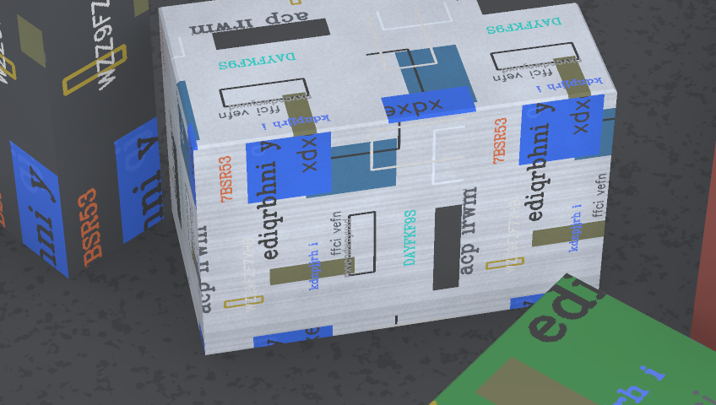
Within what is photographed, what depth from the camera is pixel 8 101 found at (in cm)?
70.9

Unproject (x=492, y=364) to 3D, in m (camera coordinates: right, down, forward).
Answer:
(0.035, 0.042, 0.637)

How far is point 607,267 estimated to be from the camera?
74.2 cm

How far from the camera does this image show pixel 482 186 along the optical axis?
2.271ft

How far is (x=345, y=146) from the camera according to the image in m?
0.671

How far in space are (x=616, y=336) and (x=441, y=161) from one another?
0.245ft

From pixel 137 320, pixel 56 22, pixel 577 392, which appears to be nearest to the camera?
pixel 577 392

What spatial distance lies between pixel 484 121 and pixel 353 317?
0.078m

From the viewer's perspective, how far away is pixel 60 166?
27.88 inches

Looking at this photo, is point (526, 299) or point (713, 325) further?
point (526, 299)

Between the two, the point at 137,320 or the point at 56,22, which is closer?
the point at 56,22

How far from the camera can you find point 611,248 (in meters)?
0.748

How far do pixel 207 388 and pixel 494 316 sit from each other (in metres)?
0.088

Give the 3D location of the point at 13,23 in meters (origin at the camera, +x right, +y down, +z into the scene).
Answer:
(-0.095, -0.050, 0.683)

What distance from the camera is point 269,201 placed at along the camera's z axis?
67.9cm

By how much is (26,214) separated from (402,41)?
0.423 ft

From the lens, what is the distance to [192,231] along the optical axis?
697 millimetres
